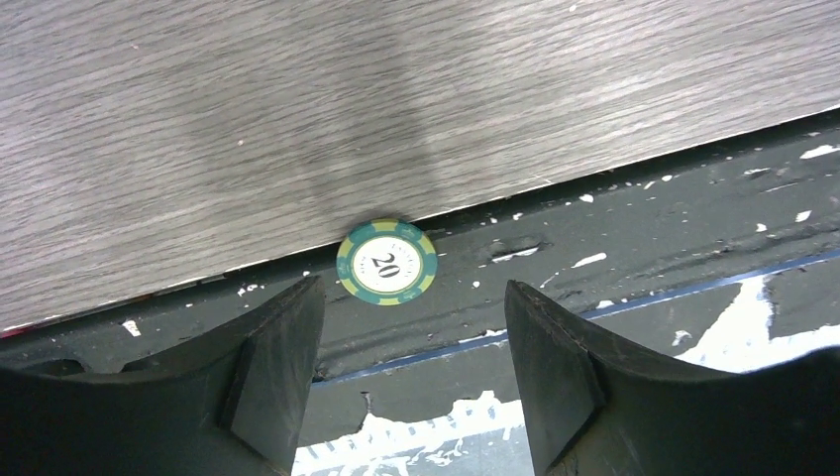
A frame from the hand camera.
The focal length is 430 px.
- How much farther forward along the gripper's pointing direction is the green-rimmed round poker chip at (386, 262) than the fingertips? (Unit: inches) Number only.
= 0.8
